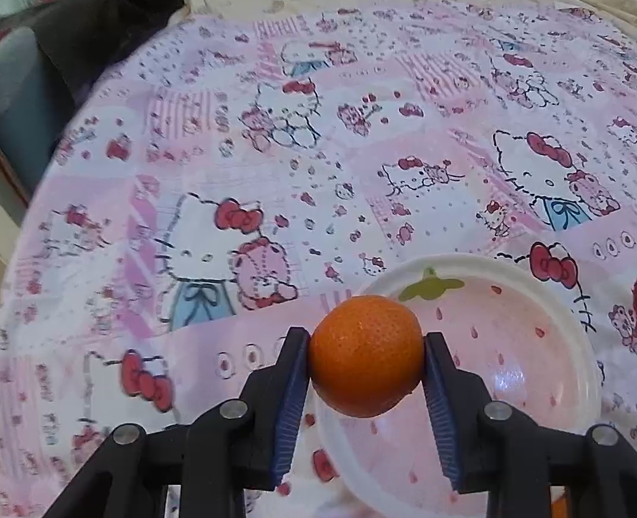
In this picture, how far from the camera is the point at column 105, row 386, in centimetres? about 21.8 cm
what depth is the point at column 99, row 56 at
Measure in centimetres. about 52.7 cm
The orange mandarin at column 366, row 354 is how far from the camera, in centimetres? about 10.2 cm
